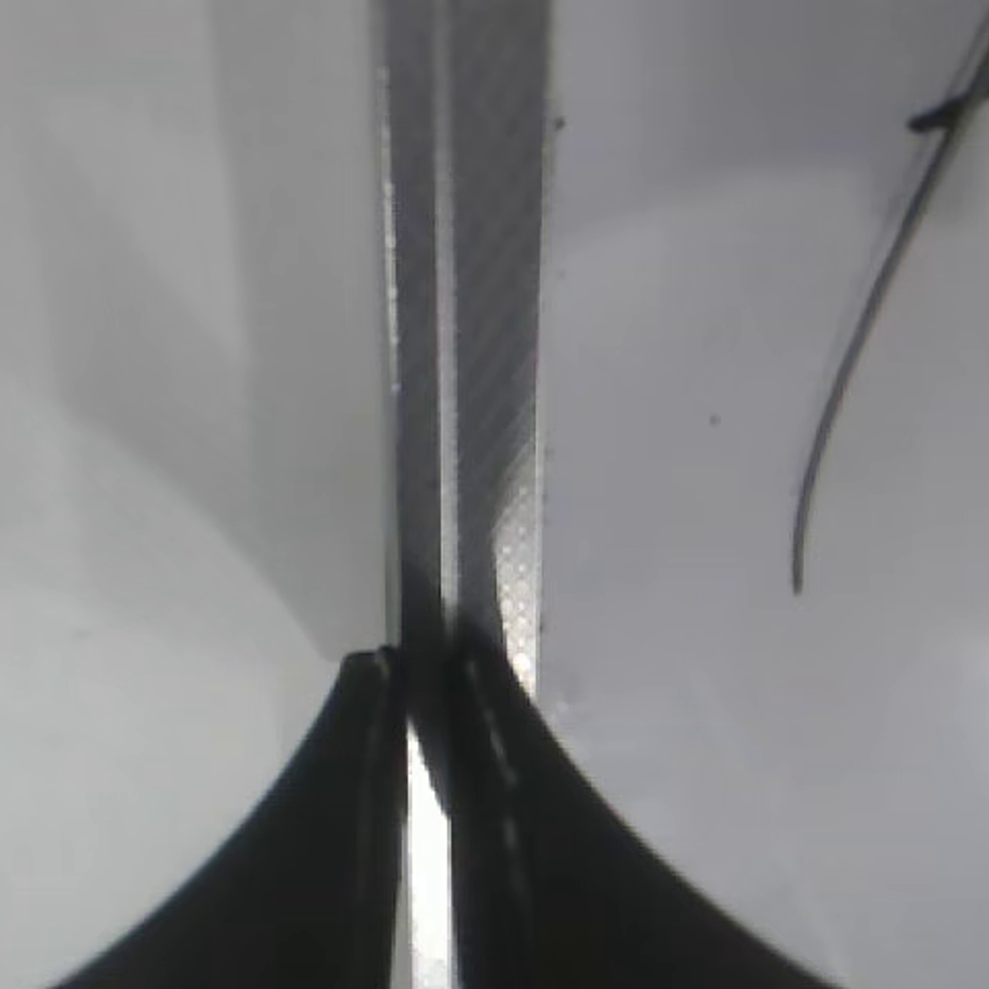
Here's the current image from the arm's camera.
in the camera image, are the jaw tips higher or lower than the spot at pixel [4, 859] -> Higher
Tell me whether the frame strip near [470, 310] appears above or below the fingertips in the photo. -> Above
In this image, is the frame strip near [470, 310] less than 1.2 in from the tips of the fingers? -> No
